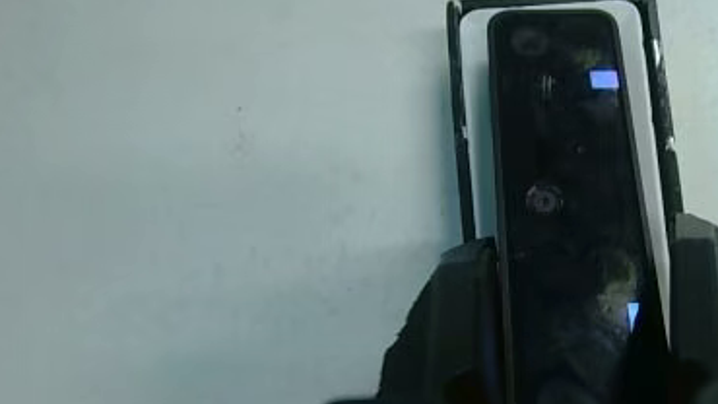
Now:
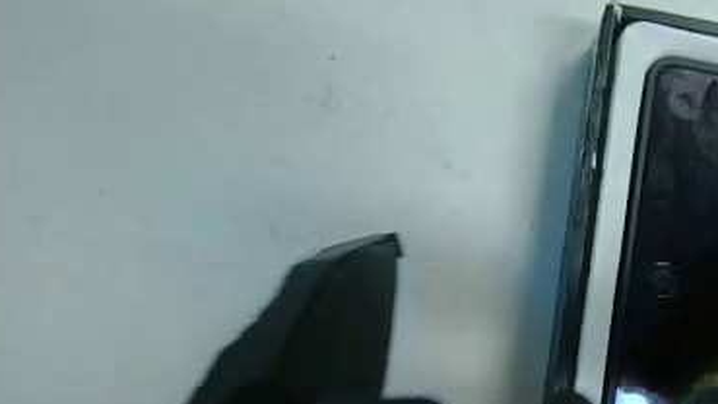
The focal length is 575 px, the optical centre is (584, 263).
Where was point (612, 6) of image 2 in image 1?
[452, 2]
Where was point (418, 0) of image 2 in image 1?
[302, 45]
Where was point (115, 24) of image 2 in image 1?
[53, 125]
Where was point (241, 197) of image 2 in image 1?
[182, 244]
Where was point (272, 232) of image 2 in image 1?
[214, 268]
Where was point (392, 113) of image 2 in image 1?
[299, 144]
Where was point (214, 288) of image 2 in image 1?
[172, 328]
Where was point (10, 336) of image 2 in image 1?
out of view
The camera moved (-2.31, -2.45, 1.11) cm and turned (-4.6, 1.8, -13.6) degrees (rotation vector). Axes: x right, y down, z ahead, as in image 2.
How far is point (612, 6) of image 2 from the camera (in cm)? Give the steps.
In image 1: (452, 2)
Lens distortion: small
Corrected for the turn = (452, 2) rotated by (4.6, -1.8, 13.6) degrees = (501, -85)
Shift in x = 501 - 612 = -111 px
Pixels from centre = 501 - 584 = -83 px
Depth = (focal length * move right - pixels from centre * move ahead) / shift = (575 * (-2.31) - (-83) * 1.11) / (-111) = (-1328.25 - (-92.13)) / (-111) = -1236.12 / (-111) = 11.1 cm
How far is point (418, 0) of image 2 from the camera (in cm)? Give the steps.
In image 1: (302, 45)
Lens distortion: small
Corrected for the turn = (302, 45) rotated by (4.6, -1.8, 13.6) degrees = (336, -80)
Shift in x = 336 - 418 = -82 px
Pixels from centre = 336 - 584 = -248 px
Depth = (focal length * move right - pixels from centre * move ahead) / shift = (575 * (-2.31) - (-248) * 1.11) / (-82) = (-1328.25 - (-275.28)) / (-82) = -1052.97 / (-82) = 12.8 cm
